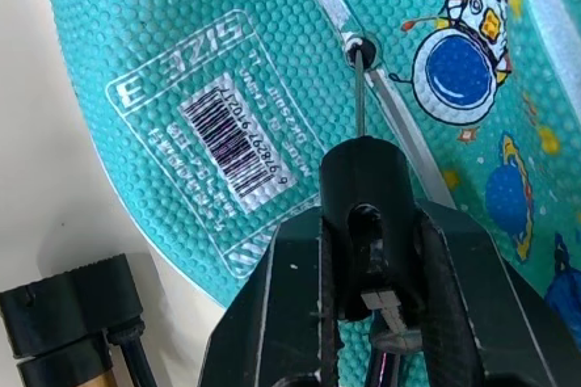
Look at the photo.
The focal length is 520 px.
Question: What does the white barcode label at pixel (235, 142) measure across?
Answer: Something like 0.5 inches.

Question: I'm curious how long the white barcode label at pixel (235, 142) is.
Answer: Probably 1.2 inches.

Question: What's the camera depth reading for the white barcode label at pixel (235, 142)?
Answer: 4.8 inches, roughly.

